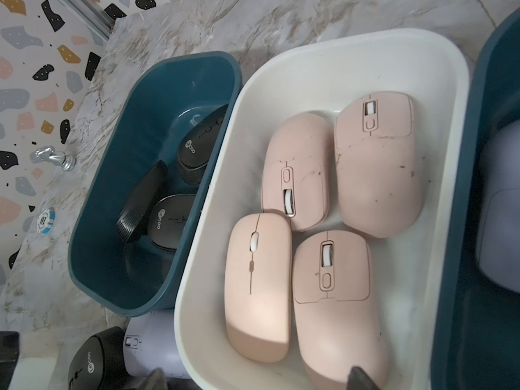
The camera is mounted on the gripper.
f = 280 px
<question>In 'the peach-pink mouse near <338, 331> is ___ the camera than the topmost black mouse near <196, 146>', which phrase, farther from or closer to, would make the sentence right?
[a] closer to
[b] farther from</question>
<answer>[a] closer to</answer>
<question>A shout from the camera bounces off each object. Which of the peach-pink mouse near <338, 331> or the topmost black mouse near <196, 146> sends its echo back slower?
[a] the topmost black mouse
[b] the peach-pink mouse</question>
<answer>[a] the topmost black mouse</answer>
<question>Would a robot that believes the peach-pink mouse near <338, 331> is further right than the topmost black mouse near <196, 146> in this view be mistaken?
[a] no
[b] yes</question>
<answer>[a] no</answer>
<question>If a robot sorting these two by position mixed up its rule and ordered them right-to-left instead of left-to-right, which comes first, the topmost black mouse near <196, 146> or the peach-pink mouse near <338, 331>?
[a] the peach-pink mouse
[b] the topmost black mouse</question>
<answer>[a] the peach-pink mouse</answer>
